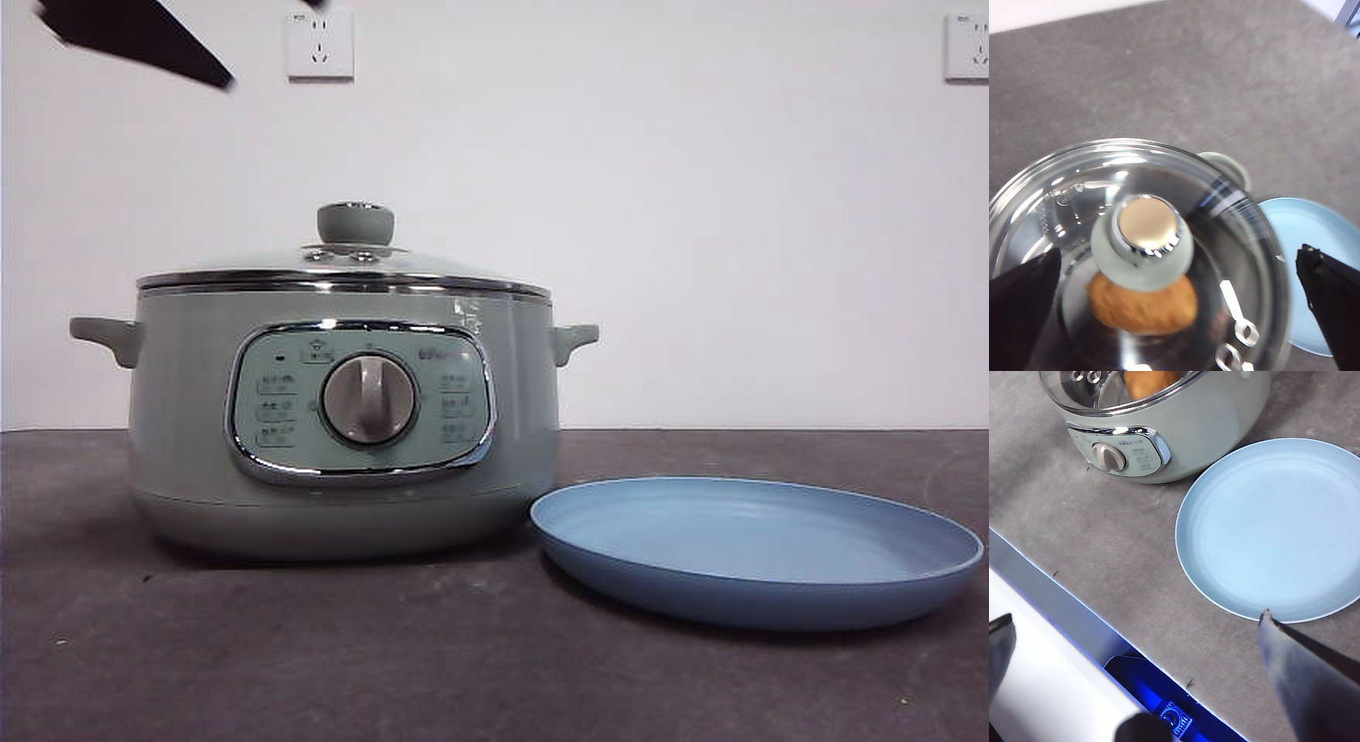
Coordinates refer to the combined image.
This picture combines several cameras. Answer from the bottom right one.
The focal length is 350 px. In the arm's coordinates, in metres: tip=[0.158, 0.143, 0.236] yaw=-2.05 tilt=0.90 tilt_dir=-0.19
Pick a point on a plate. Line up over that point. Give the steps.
Plate: at (1278, 530)
Spot straight below the gripper: (1218, 690)
Offset right in the image ≈ 0.080 m
Offset up in the image ≈ 0.150 m
Image right, in the arm's axes = (cos(yaw), sin(yaw)) = (cos(-2.05), sin(-2.05)) = (-0.461, -0.887)
Image up, in the arm's axes = (-sin(yaw), cos(yaw)) = (0.887, -0.461)
Move = offset right × image right + offset up × image up = 0.080 × (-0.461, -0.887) + 0.150 × (0.887, -0.461) = (0.096, -0.140) m
Target = tip + move = (0.158, 0.143) + (0.096, -0.140) = (0.254, 0.003) m
Length of the move = √(0.096² + (-0.140)²) = 0.170 m
Lined up before moving (within 0.02 m)? 0.170 ≥ 0.02, so no
